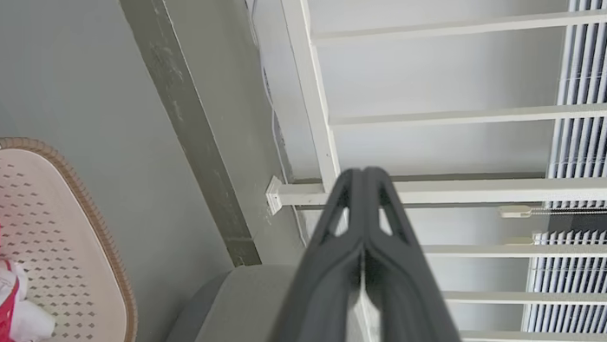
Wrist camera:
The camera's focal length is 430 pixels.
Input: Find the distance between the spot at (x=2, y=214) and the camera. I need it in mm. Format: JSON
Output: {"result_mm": 450}
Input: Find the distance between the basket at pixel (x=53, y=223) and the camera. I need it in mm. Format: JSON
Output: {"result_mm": 462}
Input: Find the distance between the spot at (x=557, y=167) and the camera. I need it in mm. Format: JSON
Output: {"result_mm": 887}
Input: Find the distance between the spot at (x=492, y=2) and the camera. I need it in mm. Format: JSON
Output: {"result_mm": 892}
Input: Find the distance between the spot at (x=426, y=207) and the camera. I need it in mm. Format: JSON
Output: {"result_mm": 1215}
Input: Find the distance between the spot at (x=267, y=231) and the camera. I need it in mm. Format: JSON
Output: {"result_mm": 1056}
